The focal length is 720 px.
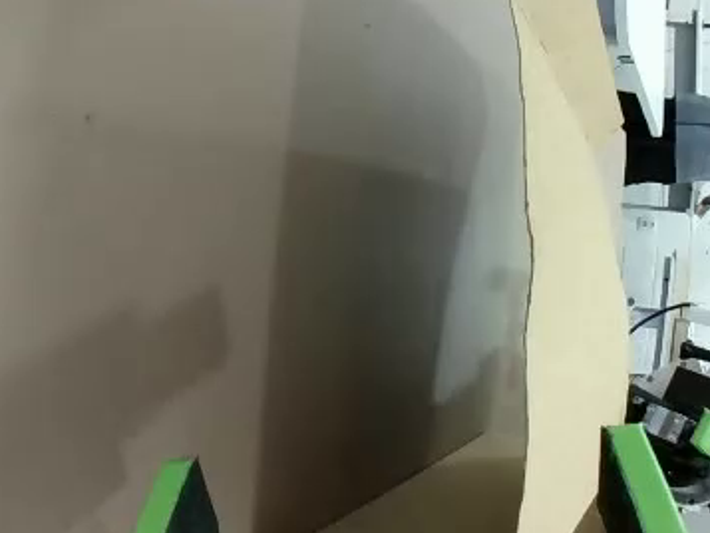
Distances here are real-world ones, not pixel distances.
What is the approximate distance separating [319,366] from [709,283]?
3.979 m

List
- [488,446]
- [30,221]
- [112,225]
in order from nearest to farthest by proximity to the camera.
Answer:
[30,221]
[112,225]
[488,446]

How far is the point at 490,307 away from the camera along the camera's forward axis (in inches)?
15.49

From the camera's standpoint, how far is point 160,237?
6.68 inches

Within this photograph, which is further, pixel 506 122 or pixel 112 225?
pixel 506 122

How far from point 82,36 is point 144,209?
4.3 cm

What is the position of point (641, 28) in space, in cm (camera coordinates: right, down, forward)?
(38.4, -32.1, 88.3)

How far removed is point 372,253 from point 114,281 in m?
0.128

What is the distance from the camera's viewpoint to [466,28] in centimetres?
32.4

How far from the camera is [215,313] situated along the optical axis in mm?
193

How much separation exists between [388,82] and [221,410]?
5.41 inches

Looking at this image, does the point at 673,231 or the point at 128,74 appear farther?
the point at 673,231

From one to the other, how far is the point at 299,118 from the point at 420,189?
95mm

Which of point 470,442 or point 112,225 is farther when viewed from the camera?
point 470,442

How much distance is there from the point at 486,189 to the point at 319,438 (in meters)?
0.177

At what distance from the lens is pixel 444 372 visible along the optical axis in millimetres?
345

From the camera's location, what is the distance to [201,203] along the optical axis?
0.182 meters

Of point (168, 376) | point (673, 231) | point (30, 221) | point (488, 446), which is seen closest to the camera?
point (30, 221)

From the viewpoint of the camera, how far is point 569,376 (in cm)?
22.0

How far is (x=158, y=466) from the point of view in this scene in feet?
0.580

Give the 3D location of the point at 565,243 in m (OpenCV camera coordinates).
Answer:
(0.066, -0.007, 0.220)

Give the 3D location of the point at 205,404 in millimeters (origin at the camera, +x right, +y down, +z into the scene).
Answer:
(-41, 38, 193)

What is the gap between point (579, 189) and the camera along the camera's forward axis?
0.249m
